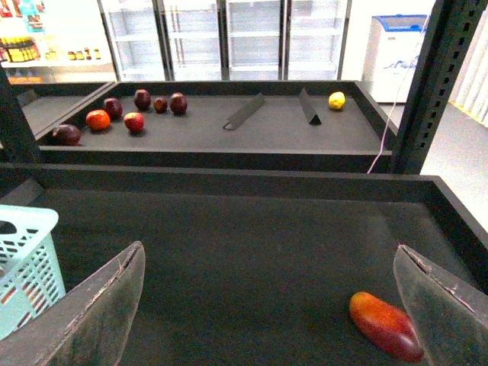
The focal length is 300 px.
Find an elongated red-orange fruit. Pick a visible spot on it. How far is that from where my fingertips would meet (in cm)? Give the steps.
Where the fingertips would meet: at (268, 254), depth ≈ 10.0 cm
Elongated red-orange fruit: at (385, 325), depth ≈ 46.5 cm
Forward = object depth − fingertip depth = 46.5 − 10.0 = 36.5 cm
Right of the fingertips ≈ 21.0 cm
Down from the fingertips ≈ 19.3 cm
Straight-line distance = √(forward² + right² + down²) = √(36.5² + 21.0² + 19.3²) = 46.3 cm
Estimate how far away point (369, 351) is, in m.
0.468
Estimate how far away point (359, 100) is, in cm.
136.4
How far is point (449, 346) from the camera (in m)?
0.077
